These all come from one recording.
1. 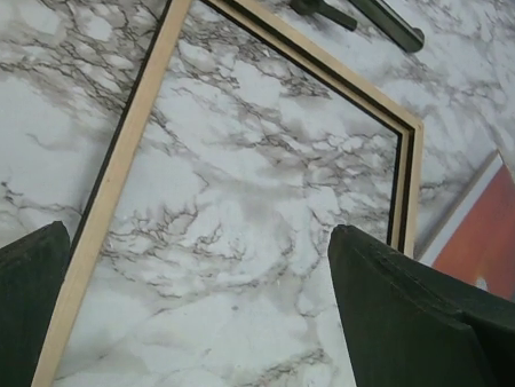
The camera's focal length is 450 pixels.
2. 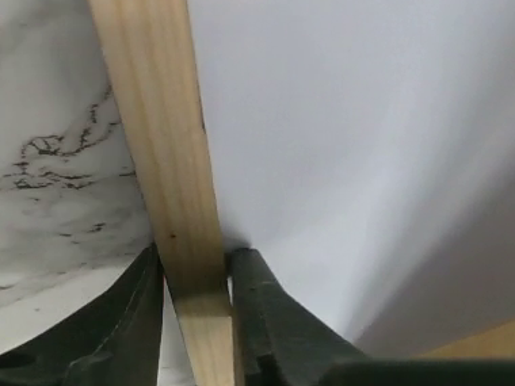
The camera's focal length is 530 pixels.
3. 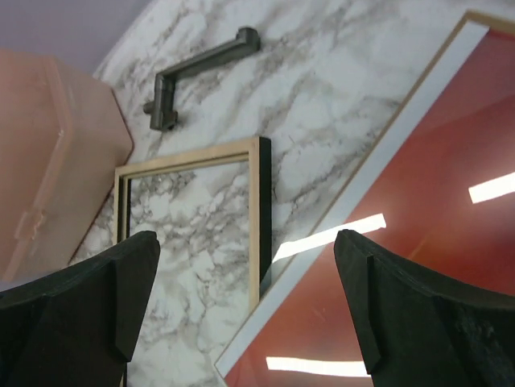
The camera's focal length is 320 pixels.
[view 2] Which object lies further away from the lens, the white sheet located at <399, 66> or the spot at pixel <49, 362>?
the white sheet located at <399, 66>
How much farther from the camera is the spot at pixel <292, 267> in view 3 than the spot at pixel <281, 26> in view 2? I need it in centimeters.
19.4 cm
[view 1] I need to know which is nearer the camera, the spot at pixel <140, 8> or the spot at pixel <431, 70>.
the spot at pixel <140, 8>
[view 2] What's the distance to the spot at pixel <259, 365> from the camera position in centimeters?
7.1 cm
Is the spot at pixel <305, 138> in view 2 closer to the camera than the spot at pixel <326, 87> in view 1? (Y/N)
Y
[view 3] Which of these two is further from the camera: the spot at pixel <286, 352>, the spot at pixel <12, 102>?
the spot at pixel <12, 102>
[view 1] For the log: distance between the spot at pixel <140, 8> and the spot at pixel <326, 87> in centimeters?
21.9 cm
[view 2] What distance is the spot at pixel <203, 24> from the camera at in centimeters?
10.4 cm
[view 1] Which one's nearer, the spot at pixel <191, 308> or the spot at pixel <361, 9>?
the spot at pixel <191, 308>
